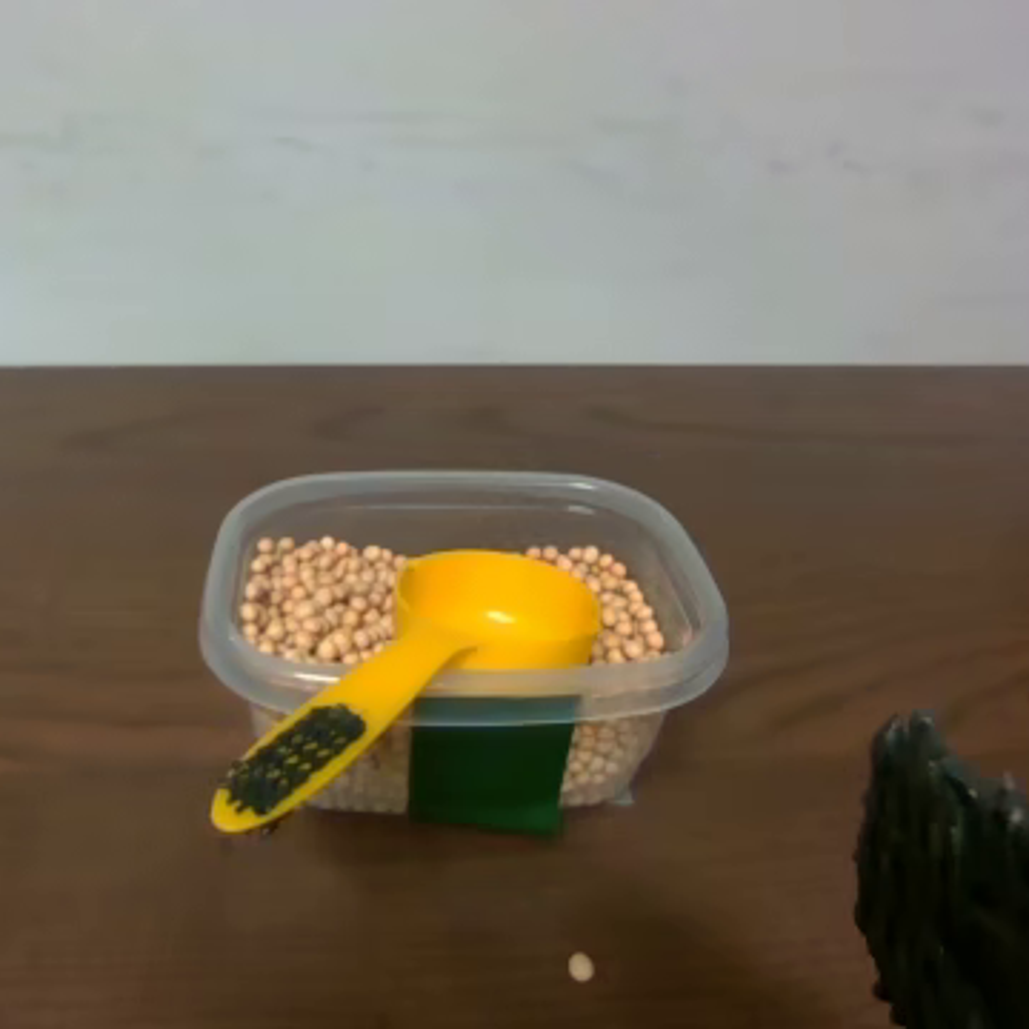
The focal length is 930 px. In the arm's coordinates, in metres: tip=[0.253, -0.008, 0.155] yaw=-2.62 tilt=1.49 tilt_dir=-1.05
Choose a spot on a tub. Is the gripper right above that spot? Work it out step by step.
Tub: at (444, 770)
Spot straight below the gripper: below the image
Error right in the image ≈ 0.020 m
Error up in the image ≈ 0.139 m
Image right, in the arm's axes = (cos(yaw), sin(yaw)) = (cos(-2.62), sin(-2.62)) = (-0.867, -0.498)
Image up, in the arm's axes = (-sin(yaw), cos(yaw)) = (0.498, -0.867)
Move = error right * image right + error up * image up = 0.020 * (-0.867, -0.498) + 0.139 * (0.498, -0.867) = (0.052, -0.130) m
New position = tip + move = (0.253, -0.008) + (0.052, -0.130) = (0.305, -0.138) m
Length of the move = sqrt(0.052^2 + (-0.130)^2) = 0.140 m
Lined up (within 0.02 m)? 0.140 >= 0.02, so no
